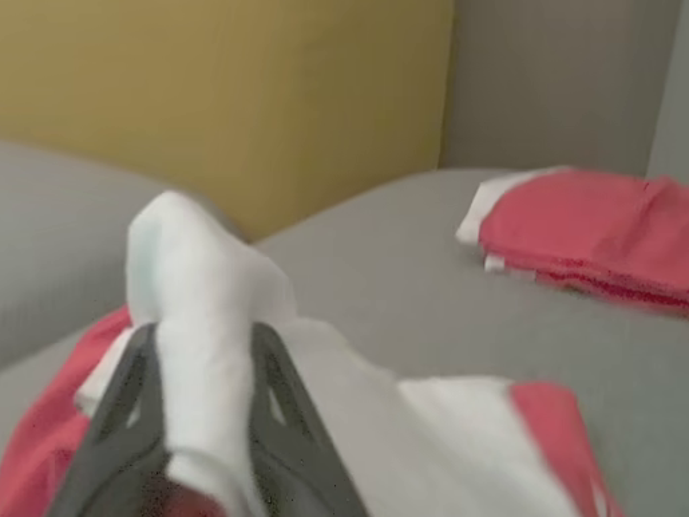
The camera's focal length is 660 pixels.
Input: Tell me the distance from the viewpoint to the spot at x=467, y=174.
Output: approximately 680 millimeters
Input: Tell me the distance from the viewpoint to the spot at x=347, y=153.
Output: approximately 717 millimeters
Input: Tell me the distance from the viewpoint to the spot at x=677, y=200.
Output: approximately 445 millimeters
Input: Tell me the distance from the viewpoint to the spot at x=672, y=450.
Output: approximately 284 millimeters
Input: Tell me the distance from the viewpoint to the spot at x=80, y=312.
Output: approximately 510 millimeters
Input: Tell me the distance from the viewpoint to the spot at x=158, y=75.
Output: approximately 737 millimeters
